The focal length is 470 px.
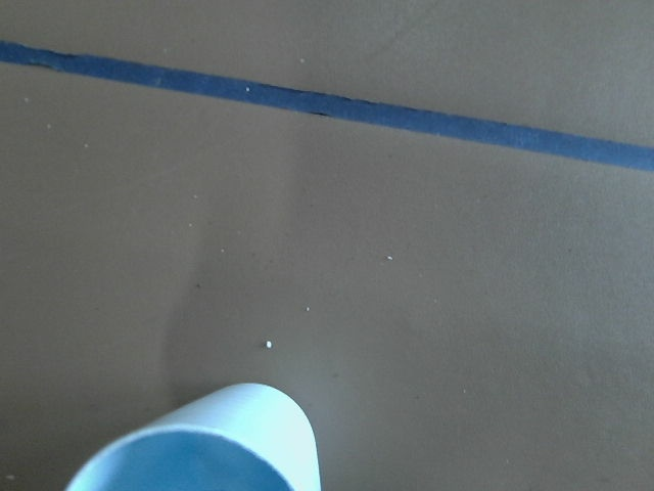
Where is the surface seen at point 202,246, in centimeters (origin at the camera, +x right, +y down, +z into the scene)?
(-6.0, 0.1, 22.7)

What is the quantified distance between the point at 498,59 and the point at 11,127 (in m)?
0.241

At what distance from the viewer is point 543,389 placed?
0.705 ft

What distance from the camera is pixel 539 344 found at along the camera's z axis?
216 mm

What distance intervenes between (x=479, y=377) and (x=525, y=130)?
0.117 m

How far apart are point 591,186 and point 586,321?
0.204ft

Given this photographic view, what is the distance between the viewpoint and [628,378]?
213 mm

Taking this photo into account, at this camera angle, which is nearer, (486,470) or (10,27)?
(486,470)

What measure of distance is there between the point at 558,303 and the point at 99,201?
224mm

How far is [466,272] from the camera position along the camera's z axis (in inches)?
8.64

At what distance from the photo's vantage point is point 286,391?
22.2cm

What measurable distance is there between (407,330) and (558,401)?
0.075 metres

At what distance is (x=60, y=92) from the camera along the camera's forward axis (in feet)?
0.769

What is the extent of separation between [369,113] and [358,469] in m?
0.167

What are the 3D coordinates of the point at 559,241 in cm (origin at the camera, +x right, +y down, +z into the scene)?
(10.7, -0.1, 21.8)

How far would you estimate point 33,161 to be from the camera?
0.234 meters

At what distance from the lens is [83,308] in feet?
0.750

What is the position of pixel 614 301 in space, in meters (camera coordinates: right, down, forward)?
(0.131, 0.026, 0.215)

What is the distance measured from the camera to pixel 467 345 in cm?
21.8

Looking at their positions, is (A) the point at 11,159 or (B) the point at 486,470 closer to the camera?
(B) the point at 486,470
